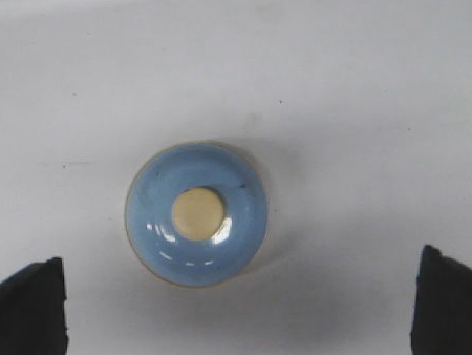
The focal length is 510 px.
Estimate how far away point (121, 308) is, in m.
0.234
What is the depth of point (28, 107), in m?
0.238
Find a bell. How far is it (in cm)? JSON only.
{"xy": [197, 214], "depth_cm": 19.8}
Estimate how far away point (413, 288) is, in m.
0.246
